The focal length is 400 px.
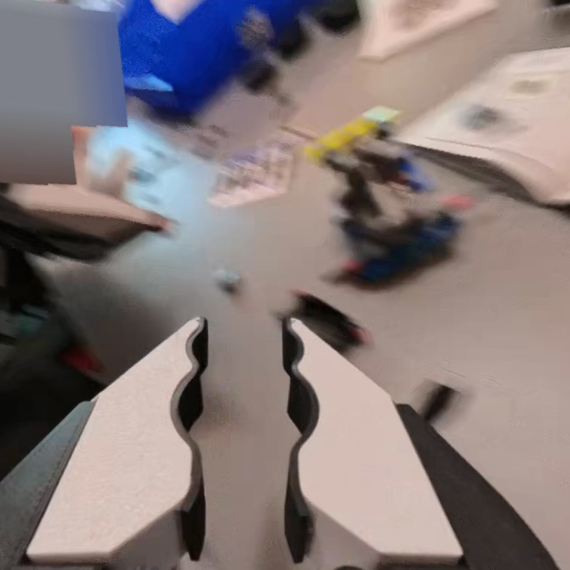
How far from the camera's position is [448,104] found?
0.352m

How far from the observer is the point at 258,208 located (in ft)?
1.231

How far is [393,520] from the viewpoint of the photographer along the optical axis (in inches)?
2.50

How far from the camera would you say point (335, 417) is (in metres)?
0.086

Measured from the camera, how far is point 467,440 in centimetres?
17.8

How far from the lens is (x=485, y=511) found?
0.220 ft

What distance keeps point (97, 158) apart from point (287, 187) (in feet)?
1.475

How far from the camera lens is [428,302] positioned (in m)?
0.236

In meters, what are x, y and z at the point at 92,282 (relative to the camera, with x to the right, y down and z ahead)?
(-0.208, 0.001, 0.419)

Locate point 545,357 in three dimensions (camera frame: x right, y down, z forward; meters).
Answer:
(0.117, 0.036, 0.192)

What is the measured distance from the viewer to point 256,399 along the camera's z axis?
0.235 m

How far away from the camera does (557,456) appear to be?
16.2cm

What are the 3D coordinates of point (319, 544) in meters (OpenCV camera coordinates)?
(0.006, 0.046, 0.064)
